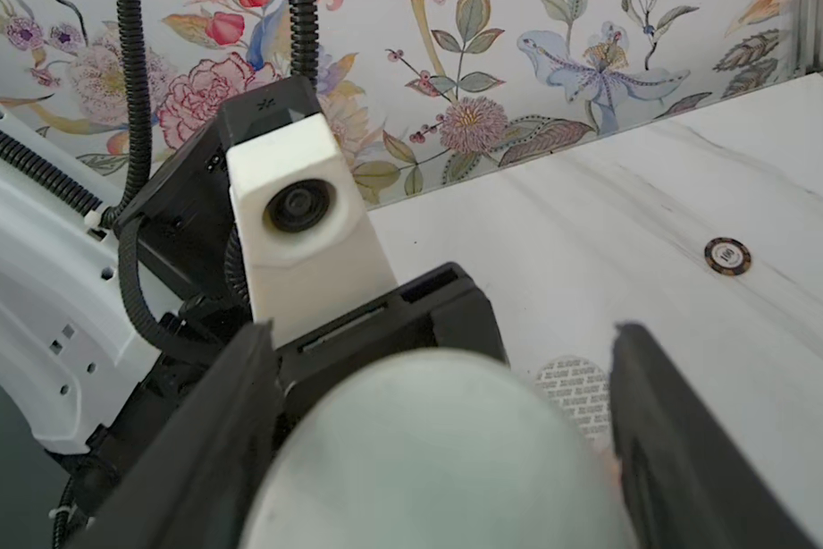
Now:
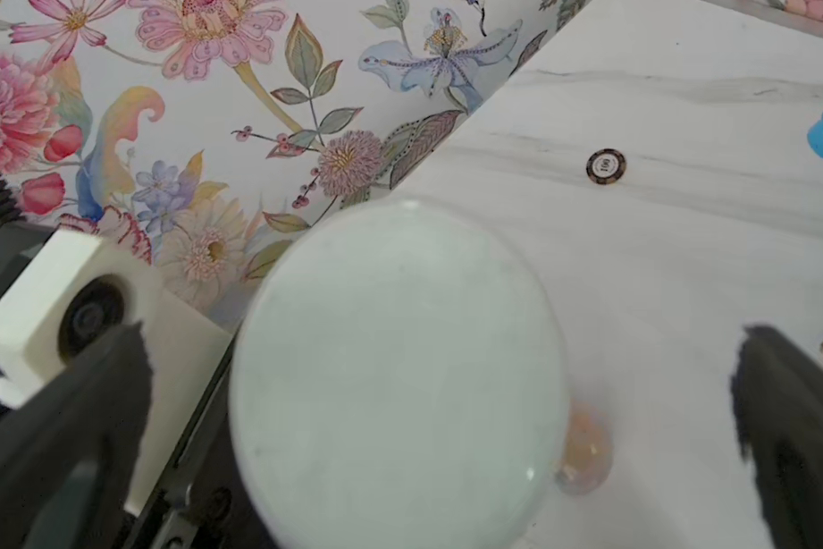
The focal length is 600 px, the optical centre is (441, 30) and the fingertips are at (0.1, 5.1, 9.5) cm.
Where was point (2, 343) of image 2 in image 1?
[239, 174]
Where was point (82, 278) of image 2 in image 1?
[315, 171]
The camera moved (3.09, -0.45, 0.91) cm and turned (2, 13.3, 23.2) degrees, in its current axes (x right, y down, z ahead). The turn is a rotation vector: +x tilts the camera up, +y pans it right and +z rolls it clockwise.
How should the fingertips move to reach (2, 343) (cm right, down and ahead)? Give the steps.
Same point in image 1: (239, 174)
Lens distortion: small
Corrected for the turn = (239, 174) rotated by (-2, -13.3, -23.2) degrees = (159, 317)
Disparity in x = 159 - 2 = 157 px
Pixels from centre = 159 - 441 = -282 px
Depth = (focal length * move right - pixels from centre * move ahead) / disparity = (600 * 3.09 - (-282) * 0.91) / 157 = (1854 - (-256.62)) / 157 = 2110.62 / 157 = 13.4 cm
Right of the camera: about -9.8 cm
Down from the camera: about 6.6 cm
From the fingertips = (right, down, depth) - fingertips = (-9.8, 6.6, 13.4) - (0.1, 5.1, 9.5) = (-9.9, 1.5, 3.9) cm
If I closed now, would that point be between the fingertips? no
